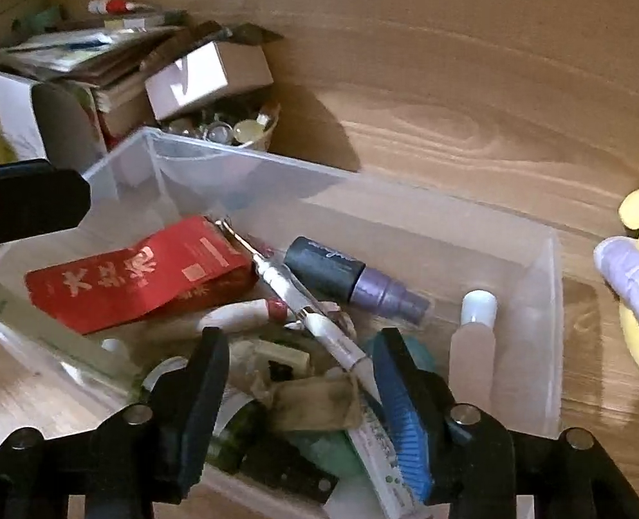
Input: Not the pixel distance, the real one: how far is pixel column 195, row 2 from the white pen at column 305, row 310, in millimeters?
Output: 274mm.
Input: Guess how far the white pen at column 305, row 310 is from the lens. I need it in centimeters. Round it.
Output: 20cm.
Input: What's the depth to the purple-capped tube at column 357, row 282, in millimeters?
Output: 220mm.
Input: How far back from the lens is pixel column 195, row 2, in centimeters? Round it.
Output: 28cm.
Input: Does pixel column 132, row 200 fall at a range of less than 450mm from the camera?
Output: Yes.
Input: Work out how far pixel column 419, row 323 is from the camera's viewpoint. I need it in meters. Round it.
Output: 0.22m.
